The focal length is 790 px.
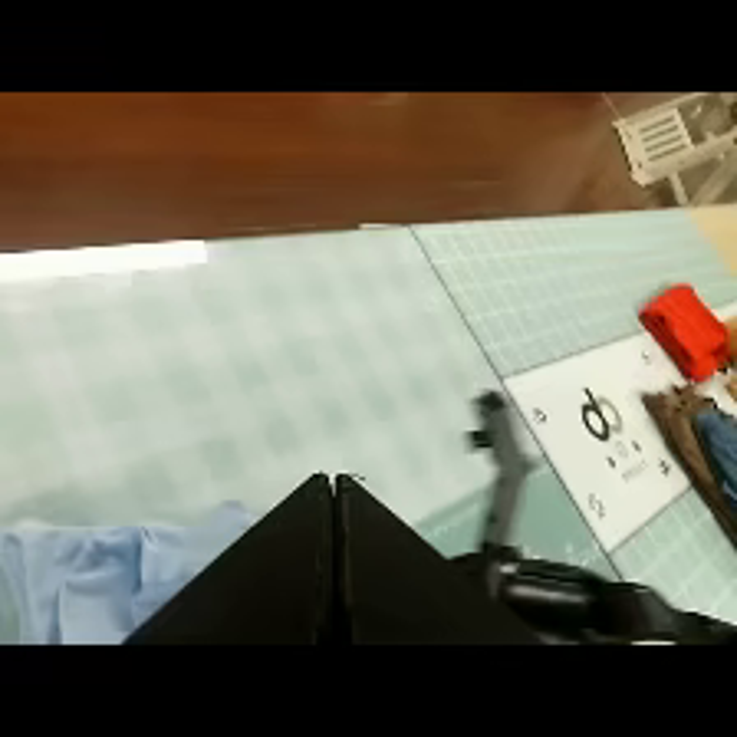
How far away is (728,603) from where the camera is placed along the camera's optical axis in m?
1.107

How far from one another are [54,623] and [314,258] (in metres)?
0.519

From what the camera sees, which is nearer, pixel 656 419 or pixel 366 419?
pixel 366 419

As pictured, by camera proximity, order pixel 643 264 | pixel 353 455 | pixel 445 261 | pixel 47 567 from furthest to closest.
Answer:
pixel 643 264
pixel 445 261
pixel 353 455
pixel 47 567

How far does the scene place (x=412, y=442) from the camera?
0.875 meters

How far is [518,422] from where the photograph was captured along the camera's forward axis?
1.017 meters

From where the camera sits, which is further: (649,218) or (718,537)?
(649,218)

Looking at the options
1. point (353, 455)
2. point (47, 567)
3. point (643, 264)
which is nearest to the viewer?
point (47, 567)

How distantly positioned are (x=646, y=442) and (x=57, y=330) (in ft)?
2.897

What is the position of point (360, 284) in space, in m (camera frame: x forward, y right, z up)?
(0.959, 0.020, 0.117)

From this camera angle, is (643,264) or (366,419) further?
(643,264)

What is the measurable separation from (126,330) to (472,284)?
559 mm

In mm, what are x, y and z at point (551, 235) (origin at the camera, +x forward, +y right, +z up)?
(1356, 356, 251)

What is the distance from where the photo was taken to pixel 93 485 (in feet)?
2.034

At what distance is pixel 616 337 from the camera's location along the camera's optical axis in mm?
1312

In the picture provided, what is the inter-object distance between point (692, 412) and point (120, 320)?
917 millimetres

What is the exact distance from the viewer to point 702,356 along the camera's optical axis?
4.504 ft

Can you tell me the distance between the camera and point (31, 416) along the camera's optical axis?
24.27 inches

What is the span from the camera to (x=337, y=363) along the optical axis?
863 millimetres

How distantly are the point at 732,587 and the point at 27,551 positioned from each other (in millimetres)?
984

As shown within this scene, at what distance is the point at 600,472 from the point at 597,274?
453 mm

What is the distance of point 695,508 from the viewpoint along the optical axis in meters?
1.184

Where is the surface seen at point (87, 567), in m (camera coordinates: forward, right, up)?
(0.585, -0.190, -0.138)
